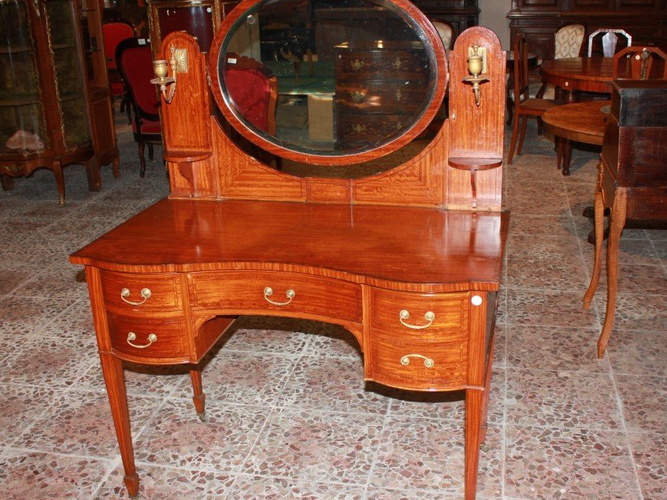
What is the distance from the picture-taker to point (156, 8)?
6.06m

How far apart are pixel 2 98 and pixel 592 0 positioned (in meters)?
6.81

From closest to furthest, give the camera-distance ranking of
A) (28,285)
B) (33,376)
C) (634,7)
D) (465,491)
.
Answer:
(465,491), (33,376), (28,285), (634,7)

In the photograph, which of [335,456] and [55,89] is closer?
[335,456]

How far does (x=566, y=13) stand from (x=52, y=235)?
6.78m

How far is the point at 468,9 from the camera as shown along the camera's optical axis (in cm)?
965

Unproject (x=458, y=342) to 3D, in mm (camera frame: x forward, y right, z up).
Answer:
(1966, 325, -239)

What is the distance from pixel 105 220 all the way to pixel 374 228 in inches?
139

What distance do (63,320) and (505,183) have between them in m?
3.54

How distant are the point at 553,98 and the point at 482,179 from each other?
5441 millimetres

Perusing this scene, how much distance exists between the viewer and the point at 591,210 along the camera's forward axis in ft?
16.4

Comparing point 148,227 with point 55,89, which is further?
point 55,89

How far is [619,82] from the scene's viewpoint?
294cm

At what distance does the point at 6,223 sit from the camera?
5348 millimetres

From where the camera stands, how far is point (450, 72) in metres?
2.25

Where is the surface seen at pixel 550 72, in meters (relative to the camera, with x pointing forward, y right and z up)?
(5.98, 1.71, 1.39)

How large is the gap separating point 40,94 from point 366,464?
4.18 metres

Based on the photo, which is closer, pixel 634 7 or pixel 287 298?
pixel 287 298

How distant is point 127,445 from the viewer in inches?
94.6

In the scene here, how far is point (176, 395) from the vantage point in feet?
10.0

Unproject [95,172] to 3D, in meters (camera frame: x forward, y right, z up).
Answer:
(6.05, -1.86, 0.60)

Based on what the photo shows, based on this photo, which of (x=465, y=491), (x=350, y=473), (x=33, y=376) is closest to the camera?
(x=465, y=491)

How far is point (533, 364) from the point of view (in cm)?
315
